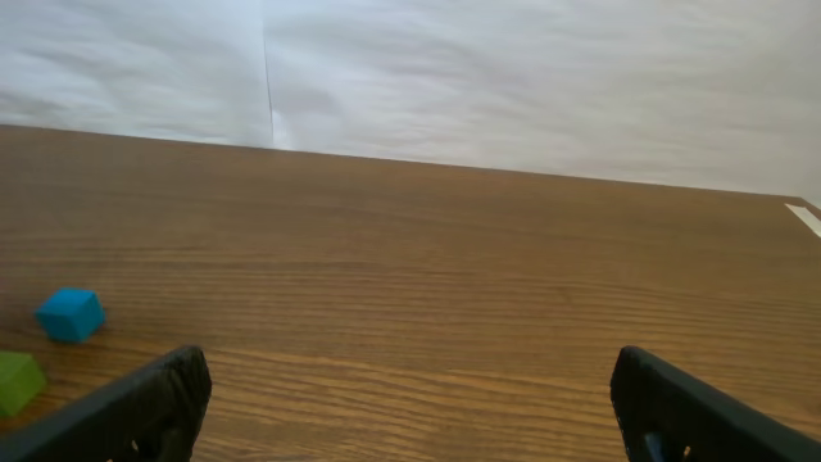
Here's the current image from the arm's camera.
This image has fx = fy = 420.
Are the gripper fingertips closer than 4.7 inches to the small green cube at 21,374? no
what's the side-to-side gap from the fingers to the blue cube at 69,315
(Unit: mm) left: 244
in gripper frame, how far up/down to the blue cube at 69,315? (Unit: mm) down: 116
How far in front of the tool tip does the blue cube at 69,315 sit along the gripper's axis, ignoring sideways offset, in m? 0.156
